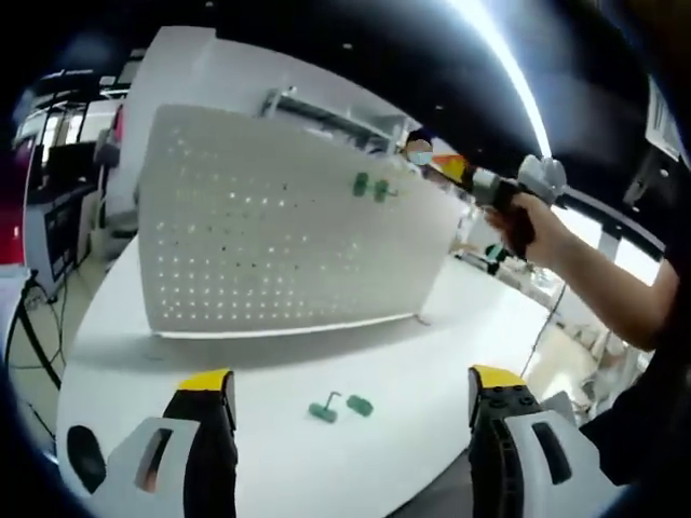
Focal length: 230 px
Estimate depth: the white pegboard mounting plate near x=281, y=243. 13.8 inches
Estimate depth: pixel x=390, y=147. 96.5 inches
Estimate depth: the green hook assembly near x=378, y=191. 16.0 inches
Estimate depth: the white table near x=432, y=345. 21.4 inches
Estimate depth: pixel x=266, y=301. 15.0 inches
